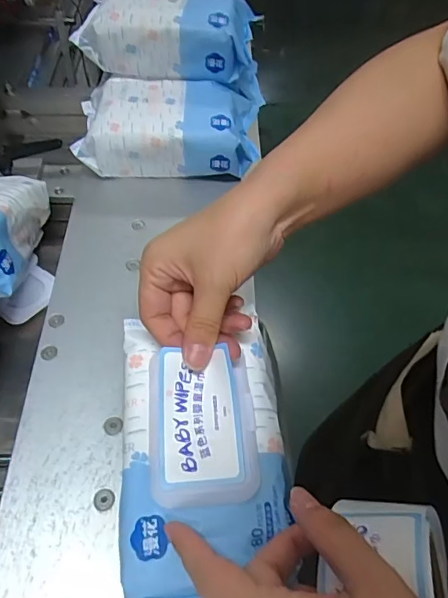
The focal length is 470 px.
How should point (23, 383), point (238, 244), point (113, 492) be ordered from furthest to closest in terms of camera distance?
1. point (23, 383)
2. point (113, 492)
3. point (238, 244)

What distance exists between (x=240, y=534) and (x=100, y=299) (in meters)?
0.232

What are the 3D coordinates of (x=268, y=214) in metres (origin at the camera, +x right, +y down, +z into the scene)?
(0.027, -0.052, 0.289)

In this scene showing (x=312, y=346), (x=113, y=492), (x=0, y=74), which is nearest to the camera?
(x=113, y=492)

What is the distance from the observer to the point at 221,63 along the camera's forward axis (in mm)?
479

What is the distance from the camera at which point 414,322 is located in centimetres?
164.0

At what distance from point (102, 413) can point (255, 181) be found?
0.666ft

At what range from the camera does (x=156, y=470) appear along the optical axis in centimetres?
27.4

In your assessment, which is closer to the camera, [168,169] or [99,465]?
[99,465]

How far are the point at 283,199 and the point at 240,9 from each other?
0.330 metres

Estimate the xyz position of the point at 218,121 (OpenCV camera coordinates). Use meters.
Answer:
(-0.005, -0.177, 0.464)

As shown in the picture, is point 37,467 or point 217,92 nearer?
point 37,467

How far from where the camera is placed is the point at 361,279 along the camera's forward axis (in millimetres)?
1590

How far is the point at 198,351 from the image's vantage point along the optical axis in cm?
29.0

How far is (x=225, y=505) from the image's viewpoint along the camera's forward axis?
0.264m

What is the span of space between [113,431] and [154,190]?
271mm

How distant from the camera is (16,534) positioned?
30.9cm

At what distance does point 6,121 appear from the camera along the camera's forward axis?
0.621 m

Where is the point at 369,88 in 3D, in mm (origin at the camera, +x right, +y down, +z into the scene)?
(104, -151, 332)

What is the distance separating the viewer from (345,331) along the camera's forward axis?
5.331ft

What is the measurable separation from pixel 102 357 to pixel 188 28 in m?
0.330

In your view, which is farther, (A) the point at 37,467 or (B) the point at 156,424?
(A) the point at 37,467

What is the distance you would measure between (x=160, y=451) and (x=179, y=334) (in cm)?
7.2
